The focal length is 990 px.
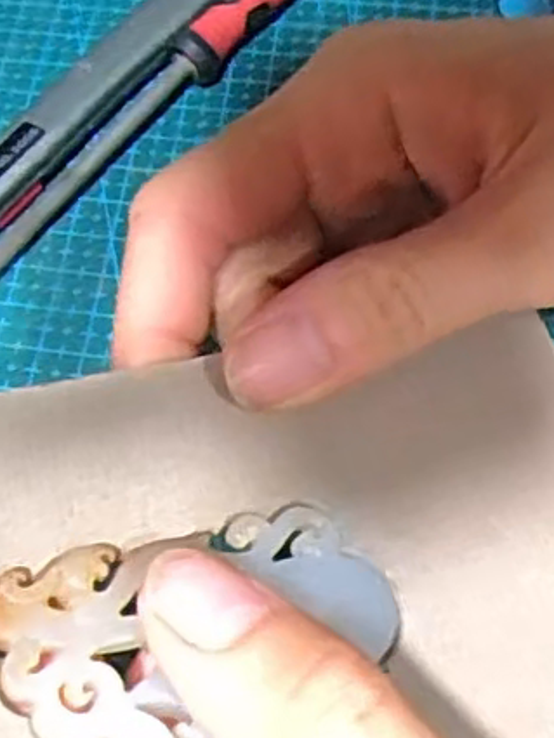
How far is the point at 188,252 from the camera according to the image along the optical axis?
165 mm

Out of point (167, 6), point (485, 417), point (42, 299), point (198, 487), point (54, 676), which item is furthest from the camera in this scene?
point (167, 6)

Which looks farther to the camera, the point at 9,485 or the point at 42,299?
the point at 42,299

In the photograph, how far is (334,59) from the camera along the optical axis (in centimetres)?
17.2

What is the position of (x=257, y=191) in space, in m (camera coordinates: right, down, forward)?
(-0.003, -0.030, 0.165)

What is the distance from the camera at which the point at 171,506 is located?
15.2cm

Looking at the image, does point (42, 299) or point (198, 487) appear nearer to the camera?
point (198, 487)

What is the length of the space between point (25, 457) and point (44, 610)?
23 mm

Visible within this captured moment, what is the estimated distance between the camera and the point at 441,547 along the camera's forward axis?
16.4cm

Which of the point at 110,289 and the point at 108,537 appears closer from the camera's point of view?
the point at 108,537

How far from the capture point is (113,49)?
0.798 feet

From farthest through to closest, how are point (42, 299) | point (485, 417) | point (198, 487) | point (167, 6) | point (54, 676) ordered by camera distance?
1. point (167, 6)
2. point (42, 299)
3. point (485, 417)
4. point (198, 487)
5. point (54, 676)

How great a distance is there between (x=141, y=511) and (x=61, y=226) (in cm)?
10.4

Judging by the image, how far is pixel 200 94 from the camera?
0.247m

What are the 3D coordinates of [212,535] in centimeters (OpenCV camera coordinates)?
(-1.0, 2.5, 15.2)

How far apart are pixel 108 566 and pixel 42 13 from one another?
176 mm

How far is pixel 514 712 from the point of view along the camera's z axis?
0.156m

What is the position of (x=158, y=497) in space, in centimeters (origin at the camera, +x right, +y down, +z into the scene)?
(-1.8, 1.9, 15.2)

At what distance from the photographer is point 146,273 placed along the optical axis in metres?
0.165

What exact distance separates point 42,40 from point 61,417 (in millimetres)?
144

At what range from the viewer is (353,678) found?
0.125 m

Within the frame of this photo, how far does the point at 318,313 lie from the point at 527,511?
0.049 meters
